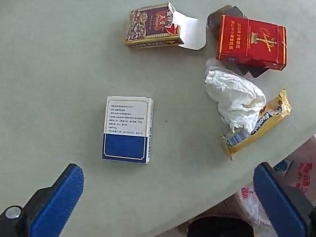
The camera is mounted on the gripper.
- the pale table near (23, 61) distance from the white plastic bag near (307, 172): 28.9 inches
- object width the blue-and-white pack near (127, 130): 2.5 inches
